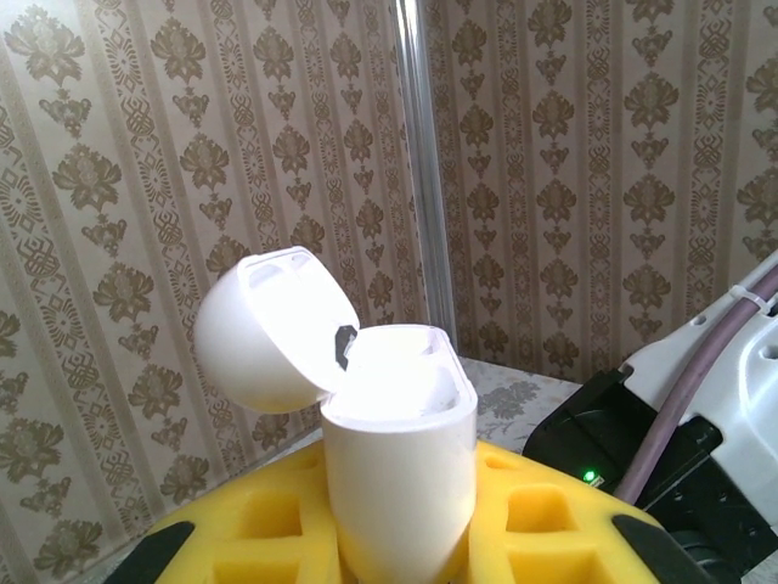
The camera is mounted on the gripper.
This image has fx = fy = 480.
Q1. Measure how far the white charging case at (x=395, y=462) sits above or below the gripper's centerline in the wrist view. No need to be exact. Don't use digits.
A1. Up by three centimetres.

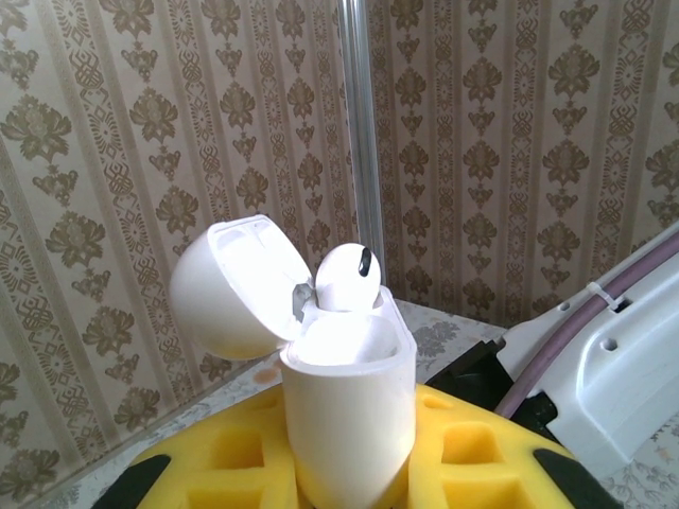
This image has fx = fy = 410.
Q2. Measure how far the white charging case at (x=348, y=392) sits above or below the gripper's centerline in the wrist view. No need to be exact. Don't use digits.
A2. Up by three centimetres.

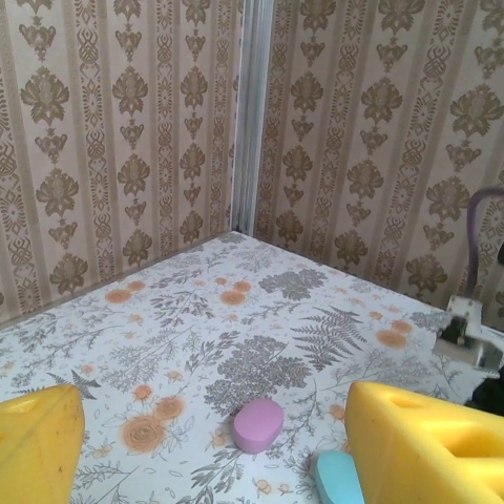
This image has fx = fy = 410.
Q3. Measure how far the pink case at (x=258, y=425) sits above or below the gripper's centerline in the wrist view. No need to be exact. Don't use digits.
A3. Down by twenty-six centimetres.

